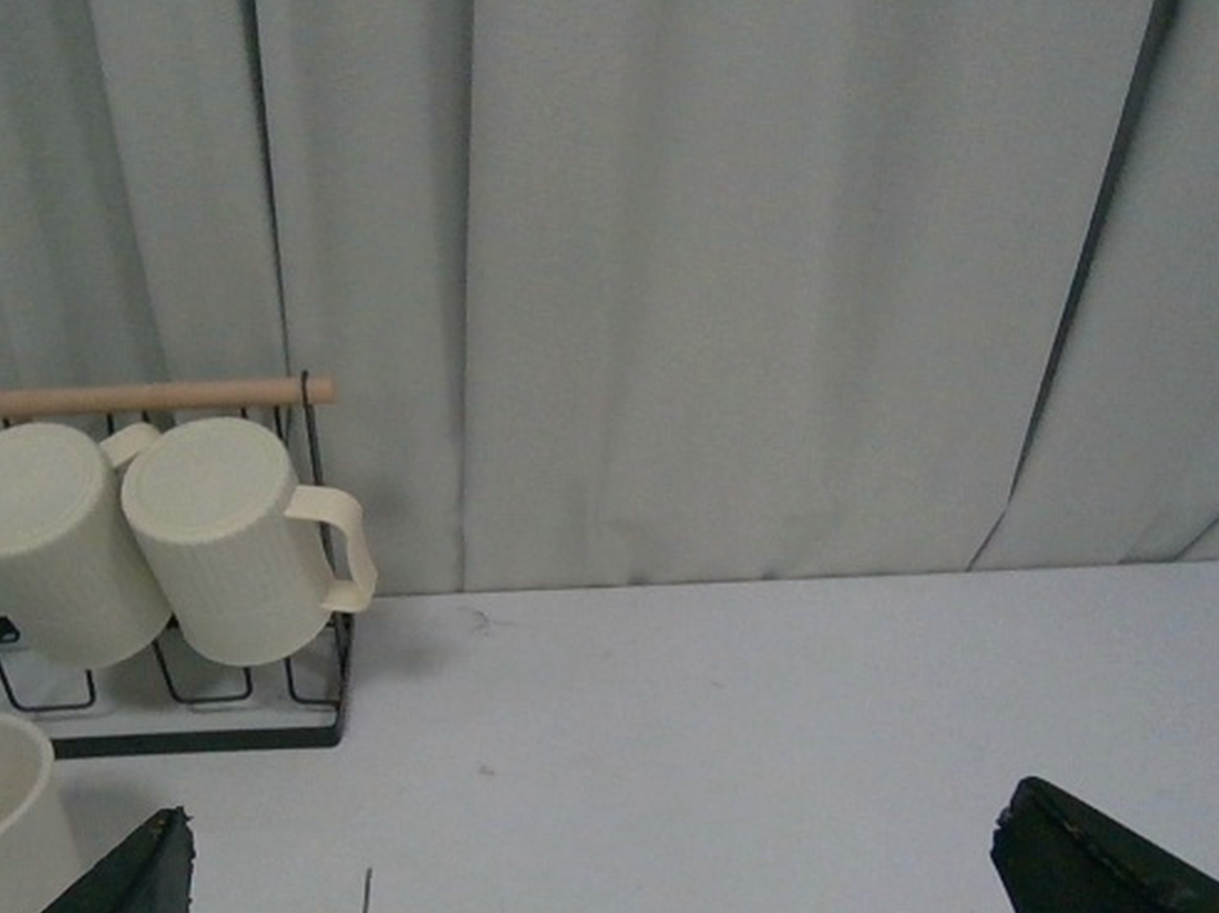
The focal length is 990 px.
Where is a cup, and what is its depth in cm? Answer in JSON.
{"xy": [23, 507], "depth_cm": 42.1}
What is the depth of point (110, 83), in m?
0.45
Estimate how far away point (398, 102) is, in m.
0.46
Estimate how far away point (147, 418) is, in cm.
51.6
